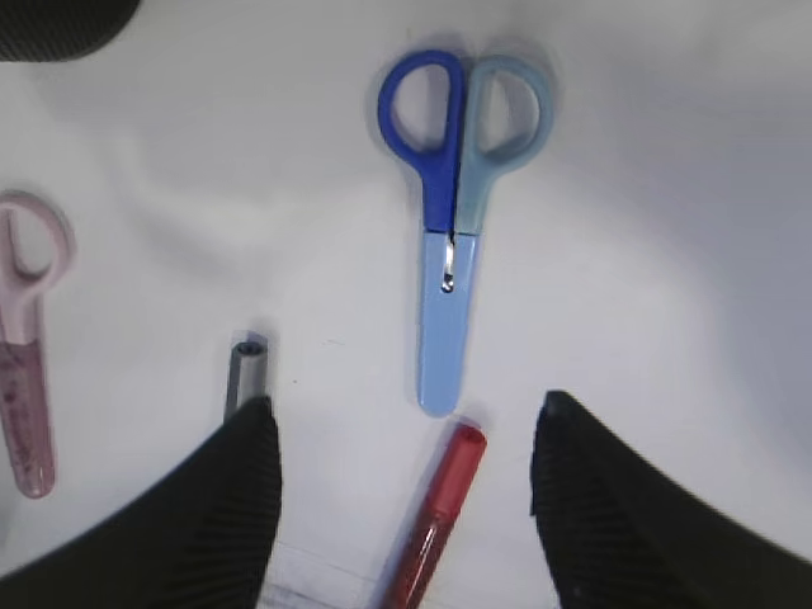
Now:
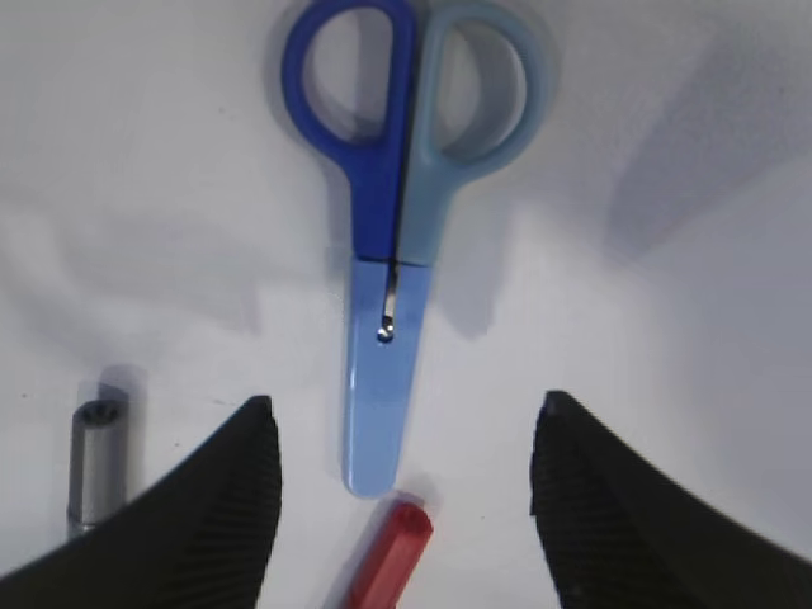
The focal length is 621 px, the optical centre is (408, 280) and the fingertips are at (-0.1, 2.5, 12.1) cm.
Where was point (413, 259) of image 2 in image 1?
[466, 230]
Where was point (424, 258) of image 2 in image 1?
[474, 229]
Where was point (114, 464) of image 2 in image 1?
[258, 383]
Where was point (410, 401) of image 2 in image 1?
[467, 339]
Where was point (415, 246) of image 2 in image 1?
[467, 221]
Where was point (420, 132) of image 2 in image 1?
[468, 143]
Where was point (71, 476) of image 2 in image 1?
[229, 390]
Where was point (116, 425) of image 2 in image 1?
[260, 357]
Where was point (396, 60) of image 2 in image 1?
[451, 96]
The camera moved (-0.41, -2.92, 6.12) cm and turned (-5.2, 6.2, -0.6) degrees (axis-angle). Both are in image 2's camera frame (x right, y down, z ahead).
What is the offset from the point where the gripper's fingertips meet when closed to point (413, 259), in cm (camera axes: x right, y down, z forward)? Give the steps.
In image 1: (466, 230)
Lens distortion: small
Without the rotation = (466, 230) rotated by (5.2, -6.2, 0.6) degrees = (400, 173)
Shift in y = 173 − 259 = -86 px
Pixels from centre = 173 − 280 = -107 px
Depth = (focal length × move down − pixels from centre × move ahead) / shift = (621 × (-2.92) − (-107) × 6.12) / (-86) = (-1813.32 − (-654.84)) / (-86) = -1158.48 / (-86) = 13.5 cm
Right of the camera = (x − centre x) × depth / focal length = (413 − 408) × 13.5 / 621 = 0.1 cm
Down from the camera = (y − centre y) × depth / focal length = (259 − 280) × 13.5 / 621 = -0.5 cm
From the fingertips = (right, down, depth) − fingertips = (0.1, -0.5, 13.5) − (-0.1, 2.5, 12.1) = (0.2, -3.0, 1.4) cm
Between the fingers? no
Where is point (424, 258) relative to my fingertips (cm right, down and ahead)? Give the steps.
In image 1: (474, 229)
Lens distortion: small
Without the rotation = (474, 229) rotated by (5.2, -6.2, 0.6) degrees = (408, 172)
Shift in y = 172 − 258 = -86 px
Pixels from centre = 172 − 280 = -108 px
Depth = (focal length × move down − pixels from centre × move ahead) / shift = (621 × (-2.92) − (-108) × 6.12) / (-86) = (-1813.32 − (-660.96)) / (-86) = -1152.36 / (-86) = 13.4 cm
Right of the camera = (x − centre x) × depth / focal length = (424 − 408) × 13.4 / 621 = 0.3 cm
Down from the camera = (y − centre y) × depth / focal length = (258 − 280) × 13.4 / 621 = -0.5 cm
From the fingertips = (right, down, depth) − fingertips = (0.3, -0.5, 13.4) − (-0.1, 2.5, 12.1) = (0.4, -3.0, 1.3) cm
Between the fingers? no
